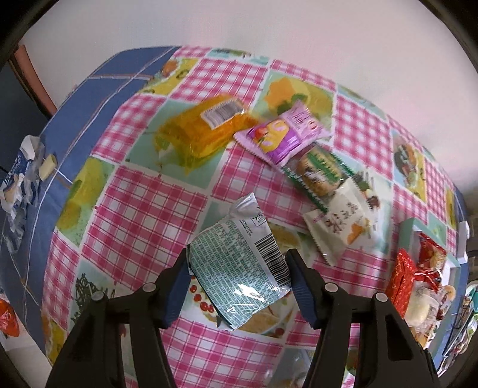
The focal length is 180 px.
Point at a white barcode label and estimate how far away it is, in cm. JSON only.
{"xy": [224, 111], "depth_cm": 16.6}
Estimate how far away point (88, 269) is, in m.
0.14
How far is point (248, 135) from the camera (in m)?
0.18
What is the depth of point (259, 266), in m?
0.09
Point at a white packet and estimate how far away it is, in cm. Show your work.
Location: (236, 260)
Edge pixels: (201, 287), (275, 240)
Size in the image = sqrt((275 - 201)^2 + (287 - 240)^2) = 88 px
True size ≈ 4.7 cm
Depth = focal length * true size / size in the image = 180 * 4.7 / 88 = 9.6 cm
